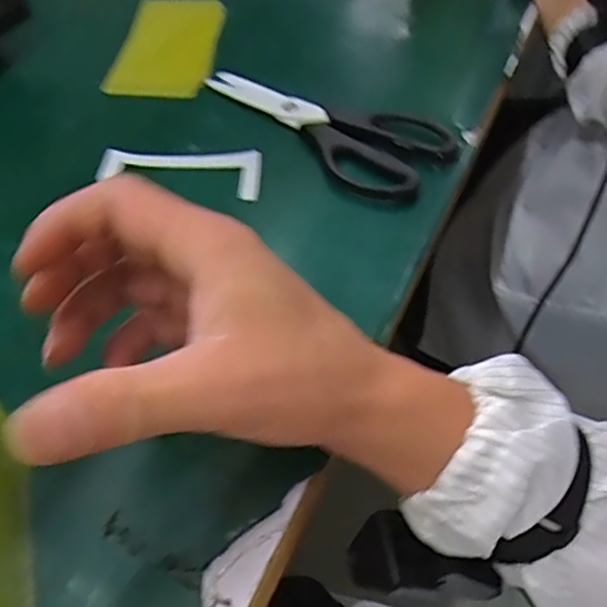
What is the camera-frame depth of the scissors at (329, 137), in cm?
42.8
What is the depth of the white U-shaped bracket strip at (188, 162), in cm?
39.7
